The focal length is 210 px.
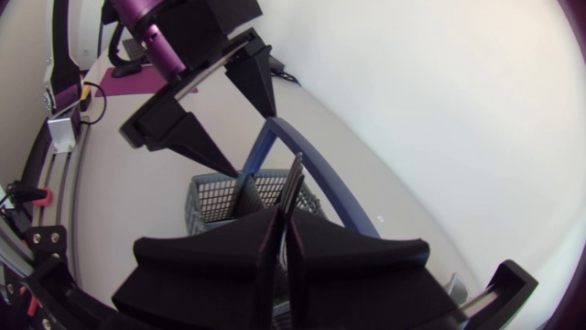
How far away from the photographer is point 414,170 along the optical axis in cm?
64.0

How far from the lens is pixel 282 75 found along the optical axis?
1.027m

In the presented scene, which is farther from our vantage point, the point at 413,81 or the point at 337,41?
the point at 337,41

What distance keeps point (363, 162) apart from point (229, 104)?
1.574 feet

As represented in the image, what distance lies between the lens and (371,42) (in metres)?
0.706

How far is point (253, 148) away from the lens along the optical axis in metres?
0.231

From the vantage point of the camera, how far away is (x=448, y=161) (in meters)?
0.535

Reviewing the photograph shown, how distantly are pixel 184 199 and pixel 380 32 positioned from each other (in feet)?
2.813

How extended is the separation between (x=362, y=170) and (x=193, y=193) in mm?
530

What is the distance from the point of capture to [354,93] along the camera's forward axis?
2.651 ft

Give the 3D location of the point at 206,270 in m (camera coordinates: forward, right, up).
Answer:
(0.039, -0.017, -0.026)

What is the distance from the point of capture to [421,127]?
60.6 cm

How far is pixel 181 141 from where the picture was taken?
12.5cm

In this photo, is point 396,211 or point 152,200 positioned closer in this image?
point 152,200

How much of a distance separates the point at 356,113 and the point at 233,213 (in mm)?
701

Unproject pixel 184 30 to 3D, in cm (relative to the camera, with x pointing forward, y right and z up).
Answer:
(10.7, -6.6, 8.1)

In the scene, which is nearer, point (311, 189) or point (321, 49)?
point (311, 189)

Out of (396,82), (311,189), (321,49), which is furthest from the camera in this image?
(321,49)

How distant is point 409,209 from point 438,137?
0.261 m

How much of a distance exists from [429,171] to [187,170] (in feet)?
2.379

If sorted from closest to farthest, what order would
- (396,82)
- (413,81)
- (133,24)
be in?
1. (133,24)
2. (413,81)
3. (396,82)

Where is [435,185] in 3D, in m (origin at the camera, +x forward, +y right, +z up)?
(0.576, 0.519, -0.107)

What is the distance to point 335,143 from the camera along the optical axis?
2.255 ft
